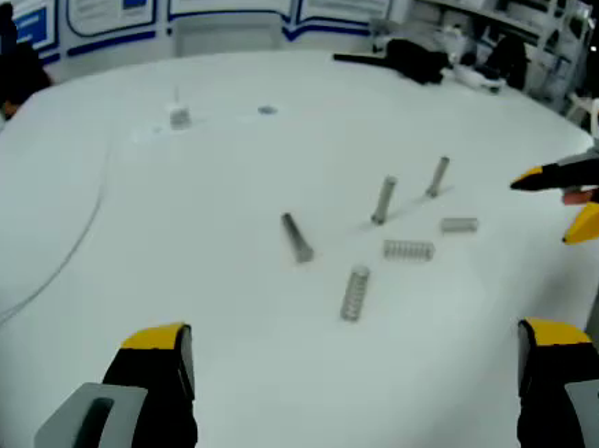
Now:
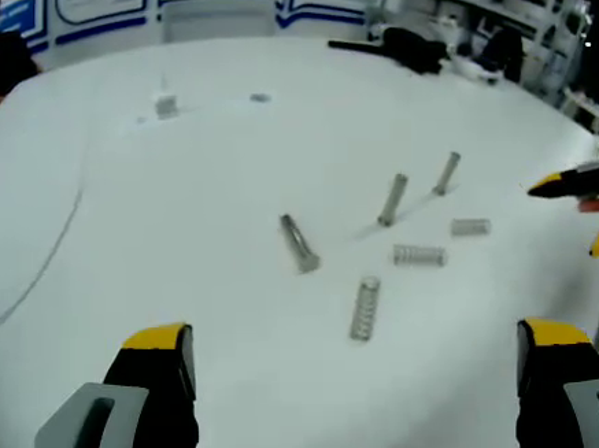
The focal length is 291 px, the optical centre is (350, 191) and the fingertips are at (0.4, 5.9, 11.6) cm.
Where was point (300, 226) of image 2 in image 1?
[298, 223]
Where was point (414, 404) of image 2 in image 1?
[409, 398]
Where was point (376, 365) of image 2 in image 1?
[367, 350]
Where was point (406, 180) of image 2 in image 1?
[395, 181]
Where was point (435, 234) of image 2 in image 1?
[425, 232]
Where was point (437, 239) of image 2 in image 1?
[427, 235]
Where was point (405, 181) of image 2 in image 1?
[394, 183]
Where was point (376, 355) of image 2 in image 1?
[366, 339]
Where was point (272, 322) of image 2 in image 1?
[271, 306]
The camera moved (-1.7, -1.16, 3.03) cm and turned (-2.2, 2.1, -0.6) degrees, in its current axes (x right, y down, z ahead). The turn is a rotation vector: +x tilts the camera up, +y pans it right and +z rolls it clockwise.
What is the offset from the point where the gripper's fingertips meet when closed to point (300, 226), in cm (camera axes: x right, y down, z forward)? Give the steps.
In image 1: (298, 223)
Lens distortion: small
With the camera's turn undone = (298, 223) rotated by (2.2, -2.1, 0.6) degrees = (287, 211)
Disparity in y = 211 − 226 = -15 px
Pixels from centre = 211 − 191 = 20 px
Depth = (focal length × move down − pixels from centre × move ahead) / disparity = (291 × (-1.16) − 20 × 3.03) / (-15) = (-337.56 − 60.6) / (-15) = -398.16 / (-15) = 26.5 cm
Right of the camera = (x − centre x) × depth / focal length = (300 − 350) × 26.5 / 291 = -4.6 cm
Down from the camera = (y − centre y) × depth / focal length = (226 − 191) × 26.5 / 291 = 3.2 cm
Offset = (right, down, depth) − fingertips = (-4.6, 3.2, 26.5) − (0.4, 5.9, 11.6) = (-5.0, -2.7, 14.9) cm
Between the fingers? no
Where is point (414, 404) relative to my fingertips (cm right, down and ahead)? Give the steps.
In image 1: (409, 398)
Lens distortion: too large to triangulate
Depth by eye ≈ 15.7 cm
Right of the camera ≈ 4.4 cm
Down from the camera ≈ 14.7 cm
Offset = (right, down, depth) − fingertips = (4.4, 14.7, 15.7) − (0.4, 5.9, 11.6) = (4.0, 8.8, 4.1) cm
Between the fingers? no
